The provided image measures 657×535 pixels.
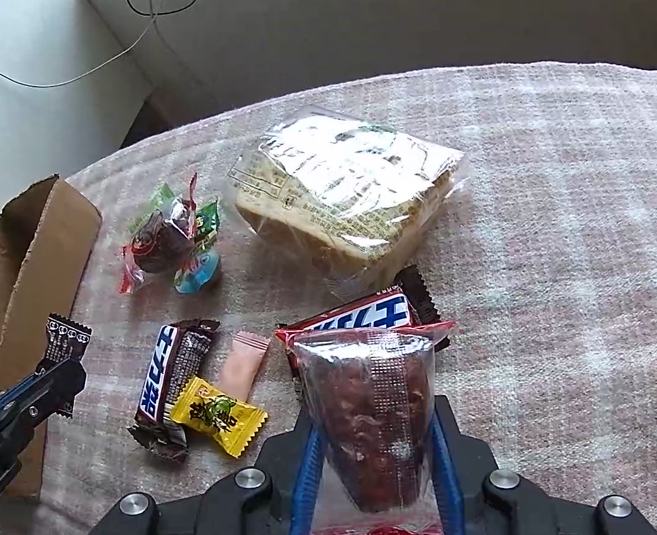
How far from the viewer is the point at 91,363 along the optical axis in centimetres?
24.2

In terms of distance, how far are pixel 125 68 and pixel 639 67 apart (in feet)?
3.36

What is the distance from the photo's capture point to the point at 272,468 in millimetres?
81

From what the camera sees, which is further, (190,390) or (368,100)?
(368,100)

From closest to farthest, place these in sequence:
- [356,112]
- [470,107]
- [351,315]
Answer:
[351,315] → [470,107] → [356,112]

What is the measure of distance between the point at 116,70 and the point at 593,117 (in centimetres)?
78.2

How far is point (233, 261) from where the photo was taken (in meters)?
0.23

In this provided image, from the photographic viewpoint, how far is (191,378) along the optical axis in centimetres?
19.4

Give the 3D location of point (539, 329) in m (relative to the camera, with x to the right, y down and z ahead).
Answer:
(0.098, 0.028, 0.159)

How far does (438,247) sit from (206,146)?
0.705 ft

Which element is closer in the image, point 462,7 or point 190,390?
point 190,390

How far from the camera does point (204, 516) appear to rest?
6.2cm

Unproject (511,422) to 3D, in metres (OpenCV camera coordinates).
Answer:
(0.078, 0.066, 0.144)

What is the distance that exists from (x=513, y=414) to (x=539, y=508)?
9.6cm

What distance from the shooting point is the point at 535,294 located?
0.17 m

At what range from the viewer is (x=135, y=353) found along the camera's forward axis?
23.1 centimetres

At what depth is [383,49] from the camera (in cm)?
61.2

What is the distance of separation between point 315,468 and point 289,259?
147mm

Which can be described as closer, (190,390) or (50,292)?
(190,390)

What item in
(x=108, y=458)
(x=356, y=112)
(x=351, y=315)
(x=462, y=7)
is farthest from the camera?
(x=462, y=7)

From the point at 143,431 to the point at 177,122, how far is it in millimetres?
787

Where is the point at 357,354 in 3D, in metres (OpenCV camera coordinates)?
(0.008, 0.023, 0.101)

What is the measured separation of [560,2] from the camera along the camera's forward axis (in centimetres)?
45.5
